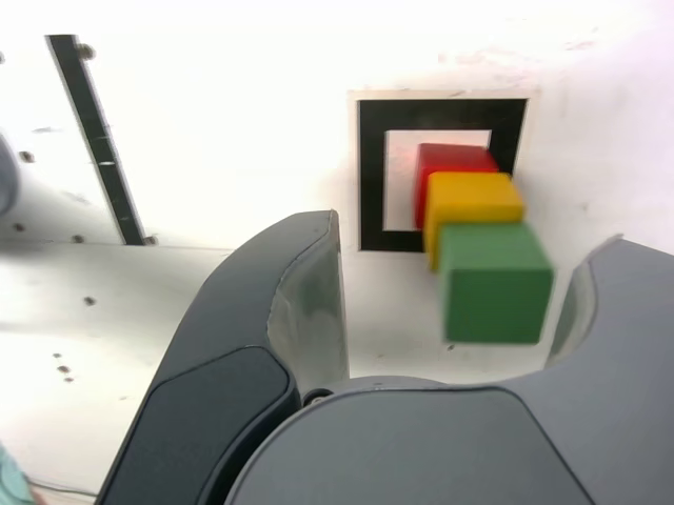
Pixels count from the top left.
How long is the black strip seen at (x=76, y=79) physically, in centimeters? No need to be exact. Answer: 15cm
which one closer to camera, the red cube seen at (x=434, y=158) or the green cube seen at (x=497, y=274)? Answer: The green cube
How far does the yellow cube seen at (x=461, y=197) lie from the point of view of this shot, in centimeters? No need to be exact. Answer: 19cm
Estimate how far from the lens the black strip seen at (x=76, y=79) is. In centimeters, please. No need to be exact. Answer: 26cm
